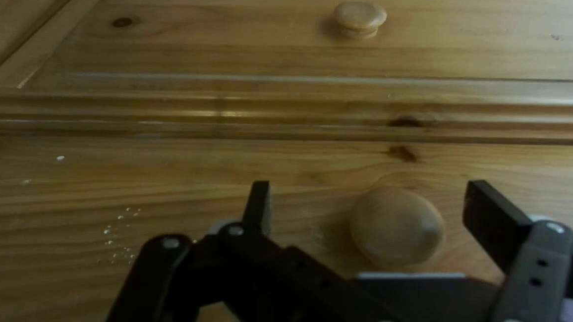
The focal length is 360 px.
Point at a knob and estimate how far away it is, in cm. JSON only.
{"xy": [397, 226], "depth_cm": 18.2}
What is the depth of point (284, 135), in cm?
24.7
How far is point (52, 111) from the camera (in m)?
0.25
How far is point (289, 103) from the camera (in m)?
0.25
